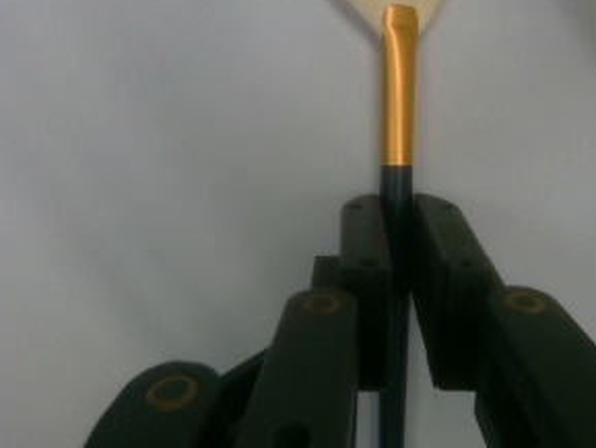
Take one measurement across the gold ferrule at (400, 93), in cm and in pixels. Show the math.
True span: about 3.2 cm
Edges: (400, 7), (400, 164)
Apparent span = 164 - 7 = 157 px
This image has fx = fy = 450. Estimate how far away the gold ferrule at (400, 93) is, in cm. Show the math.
Distance = focal length * true span / apparent span = 450 * 3.2 / 157 = 9.2 cm
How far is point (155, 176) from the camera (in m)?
0.115
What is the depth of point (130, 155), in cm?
11.5
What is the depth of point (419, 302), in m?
0.087
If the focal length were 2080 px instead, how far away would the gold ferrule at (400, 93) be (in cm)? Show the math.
Distance = focal length * true span / apparent span = 2080 * 3.2 / 157 = 42.4 cm
